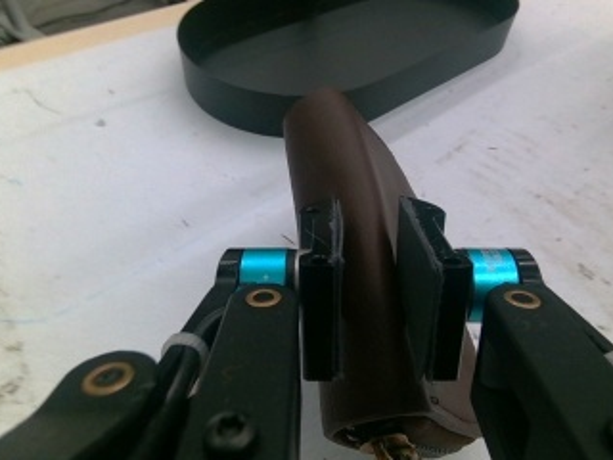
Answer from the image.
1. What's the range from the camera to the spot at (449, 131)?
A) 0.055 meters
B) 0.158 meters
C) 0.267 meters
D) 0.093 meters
C
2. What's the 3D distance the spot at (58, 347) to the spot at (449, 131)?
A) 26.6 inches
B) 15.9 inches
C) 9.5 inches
C
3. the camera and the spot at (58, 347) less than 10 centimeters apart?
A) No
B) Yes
A
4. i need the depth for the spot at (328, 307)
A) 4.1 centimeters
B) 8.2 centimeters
B
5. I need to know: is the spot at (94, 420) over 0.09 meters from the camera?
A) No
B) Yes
A
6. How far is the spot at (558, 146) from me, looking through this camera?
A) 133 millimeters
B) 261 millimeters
B
